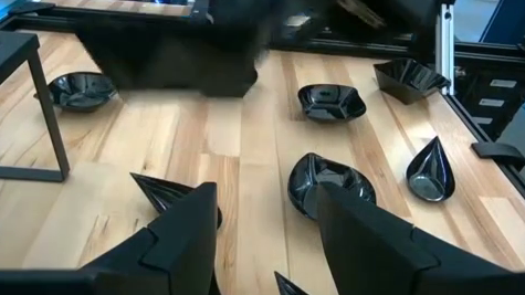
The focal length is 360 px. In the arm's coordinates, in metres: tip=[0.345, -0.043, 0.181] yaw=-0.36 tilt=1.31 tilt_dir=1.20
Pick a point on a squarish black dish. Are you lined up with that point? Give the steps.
Squarish black dish: at (331, 102)
Spot straight below the gripper: below the picture
Gap right in the picture ~ 0.121 m
Gap up in the picture ~ 0.340 m
Picture right, in the arm's axes = (cos(yaw), sin(yaw)) = (cos(-0.36), sin(-0.36)) = (0.936, -0.352)
Picture up, in the arm's axes = (-sin(yaw), cos(yaw)) = (0.352, 0.936)
Move = gap right * picture right + gap up * picture up = 0.121 * (0.936, -0.352) + 0.340 * (0.352, 0.936) = (0.233, 0.276) m
Goal = tip + move = (0.345, -0.043) + (0.233, 0.276) = (0.578, 0.233) m
Distance to move = sqrt(0.233**2 + 0.276**2) = 0.361 m
Lined up (within 0.02 m)? 0.361 >= 0.02, so no
